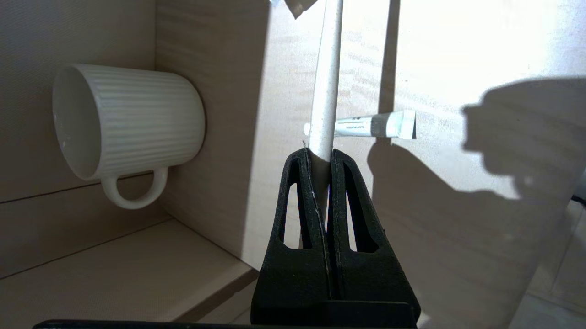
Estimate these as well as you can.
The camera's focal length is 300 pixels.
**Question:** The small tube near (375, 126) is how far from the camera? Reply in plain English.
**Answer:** Roughly 19.3 cm.

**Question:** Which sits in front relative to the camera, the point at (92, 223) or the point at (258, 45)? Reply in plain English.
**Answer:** Pretty sure it's the point at (258, 45).

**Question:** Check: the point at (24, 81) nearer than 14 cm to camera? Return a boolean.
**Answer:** False

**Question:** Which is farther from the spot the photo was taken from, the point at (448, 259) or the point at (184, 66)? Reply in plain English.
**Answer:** The point at (184, 66) is deeper.

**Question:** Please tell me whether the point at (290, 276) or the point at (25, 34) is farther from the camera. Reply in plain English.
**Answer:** It would be the point at (25, 34).

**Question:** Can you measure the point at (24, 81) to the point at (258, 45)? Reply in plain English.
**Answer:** Somewhere around 19.8 cm.

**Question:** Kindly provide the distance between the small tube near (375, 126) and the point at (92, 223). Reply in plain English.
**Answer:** Just about 29.5 cm.

